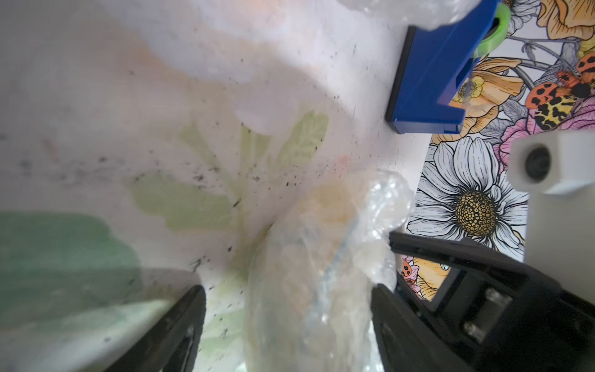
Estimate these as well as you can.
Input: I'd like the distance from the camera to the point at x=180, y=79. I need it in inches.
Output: 2.6 inches
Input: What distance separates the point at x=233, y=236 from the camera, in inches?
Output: 3.9 inches
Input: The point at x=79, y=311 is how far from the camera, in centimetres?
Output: 6.2 centimetres
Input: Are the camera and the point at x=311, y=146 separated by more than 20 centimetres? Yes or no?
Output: no
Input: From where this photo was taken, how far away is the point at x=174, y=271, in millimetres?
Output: 81 millimetres
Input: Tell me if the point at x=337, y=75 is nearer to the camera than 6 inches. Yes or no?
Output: yes
